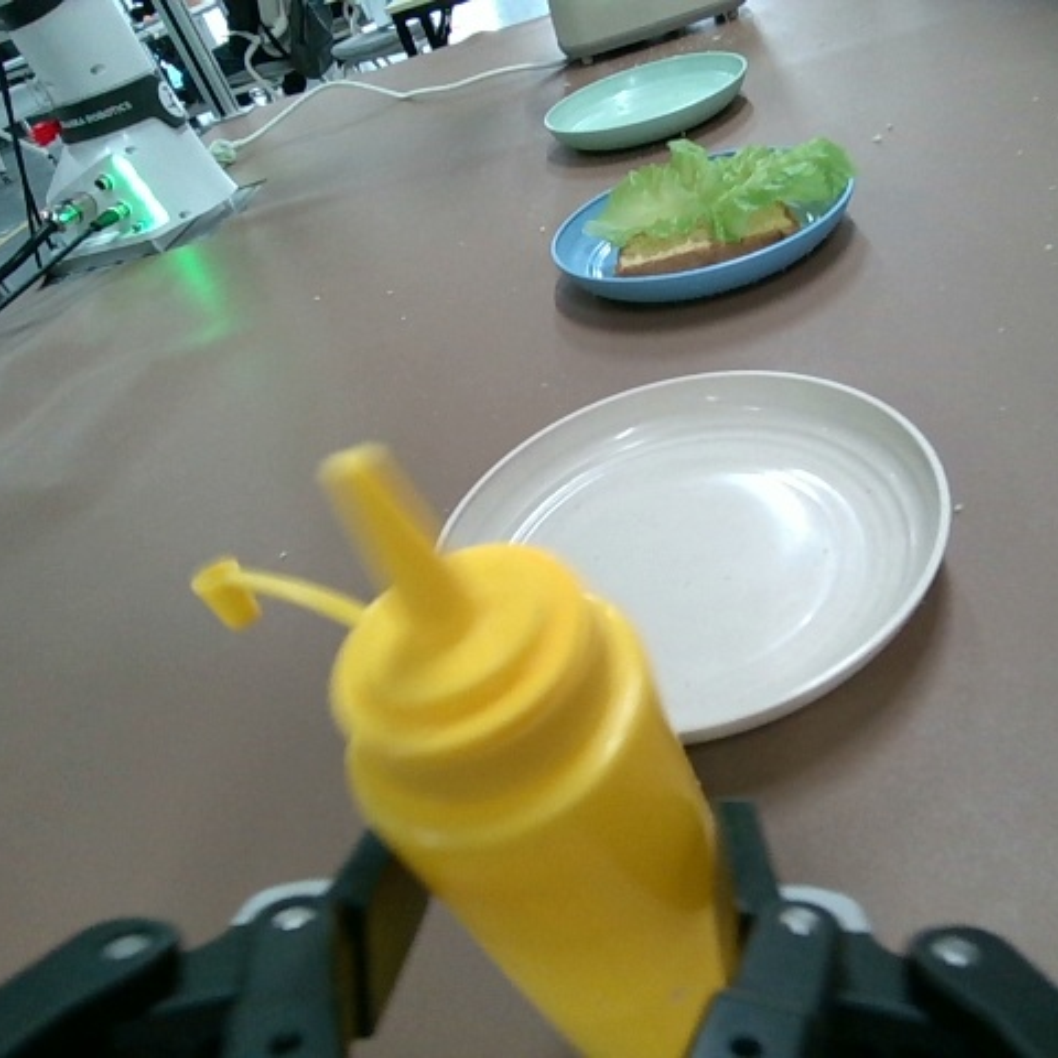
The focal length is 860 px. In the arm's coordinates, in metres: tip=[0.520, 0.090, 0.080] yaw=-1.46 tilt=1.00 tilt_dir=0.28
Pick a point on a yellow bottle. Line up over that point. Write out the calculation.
Yellow bottle: pixel (521, 765)
Spot straight below the gripper: (677, 1008)
Error right in the image ≈ 0.013 m (measured in the arm's xy plane; from this camera angle, the point appears left of the landing spot)
Error up in the image ≈ -0.025 m (measured in the arm's xy plane; from this camera angle, the point appears above the landing spot)
Image right, in the arm's axes = (cos(yaw), sin(yaw)) = (cos(-1.46), sin(-1.46)) = (0.111, -0.994)
Image up, in the arm's axes = (-sin(yaw), cos(yaw)) = (0.994, 0.111)
Move = error right × image right + error up × image up = 0.013 × (0.111, -0.994) + (-0.025) × (0.994, 0.111) = (-0.023, -0.016) m
Target = tip + move = (0.520, 0.090) + (-0.023, -0.016) = (0.497, 0.074) m
Length of the move = √((-0.023)² + (-0.016)²) = 0.028 m
Lined up to begin with (within 0.02 m)? 0.028 ≥ 0.02, so no
